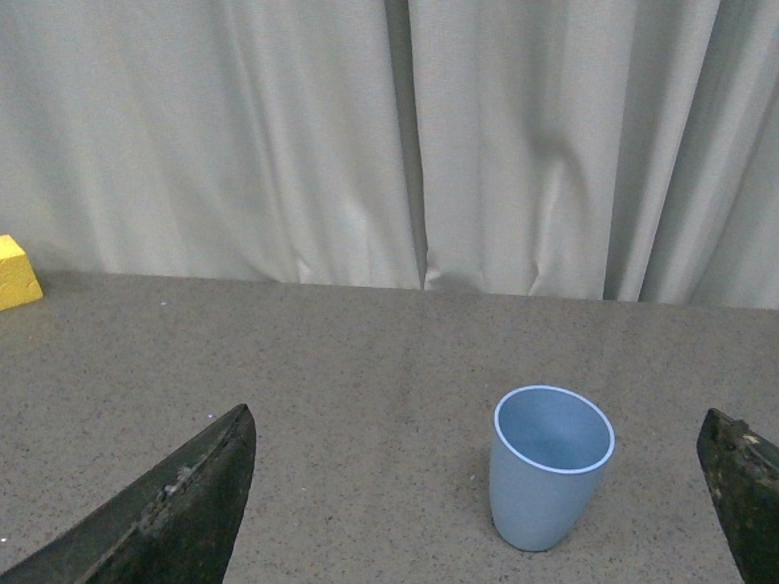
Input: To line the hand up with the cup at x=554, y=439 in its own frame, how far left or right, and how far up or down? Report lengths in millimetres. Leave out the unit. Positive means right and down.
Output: (+85, +200)
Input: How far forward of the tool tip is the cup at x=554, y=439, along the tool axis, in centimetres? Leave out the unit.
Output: 21.9
